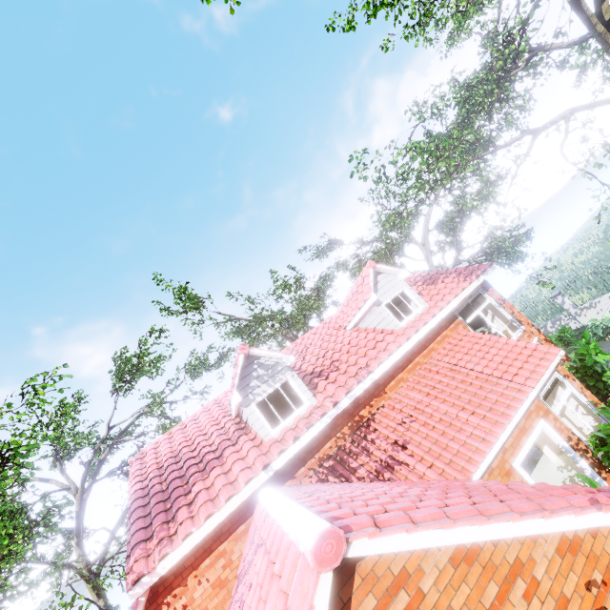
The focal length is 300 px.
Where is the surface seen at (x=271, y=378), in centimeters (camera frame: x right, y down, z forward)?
(-105, 230, 951)

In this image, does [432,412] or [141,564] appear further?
[432,412]

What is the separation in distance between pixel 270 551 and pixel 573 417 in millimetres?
10722

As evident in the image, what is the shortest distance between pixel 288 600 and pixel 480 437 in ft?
22.5

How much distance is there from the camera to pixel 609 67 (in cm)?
1322

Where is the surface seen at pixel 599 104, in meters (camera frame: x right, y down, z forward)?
(9.69, -6.61, 10.05)

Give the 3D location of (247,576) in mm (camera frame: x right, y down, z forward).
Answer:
(-1060, 4984, 5605)

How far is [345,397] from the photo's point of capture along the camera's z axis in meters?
9.08

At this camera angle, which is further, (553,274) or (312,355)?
(553,274)

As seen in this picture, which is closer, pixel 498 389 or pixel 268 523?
pixel 268 523

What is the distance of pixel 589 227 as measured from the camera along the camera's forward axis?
4691 cm

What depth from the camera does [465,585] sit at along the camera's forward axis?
2965 millimetres

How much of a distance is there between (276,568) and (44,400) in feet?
22.3

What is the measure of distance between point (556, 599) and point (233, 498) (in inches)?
248

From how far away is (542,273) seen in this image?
3966cm

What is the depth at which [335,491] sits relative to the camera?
5.85 meters

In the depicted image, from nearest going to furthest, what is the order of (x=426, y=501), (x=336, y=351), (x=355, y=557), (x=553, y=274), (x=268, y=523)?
(x=355, y=557)
(x=426, y=501)
(x=268, y=523)
(x=336, y=351)
(x=553, y=274)

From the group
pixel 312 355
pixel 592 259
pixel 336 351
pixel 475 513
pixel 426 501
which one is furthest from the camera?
pixel 592 259

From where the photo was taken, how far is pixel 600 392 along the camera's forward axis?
34.1 ft

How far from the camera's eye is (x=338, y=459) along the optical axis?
872cm

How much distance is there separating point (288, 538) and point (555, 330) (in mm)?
22443

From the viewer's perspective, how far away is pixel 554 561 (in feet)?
10.6

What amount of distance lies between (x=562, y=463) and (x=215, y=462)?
11.0 meters
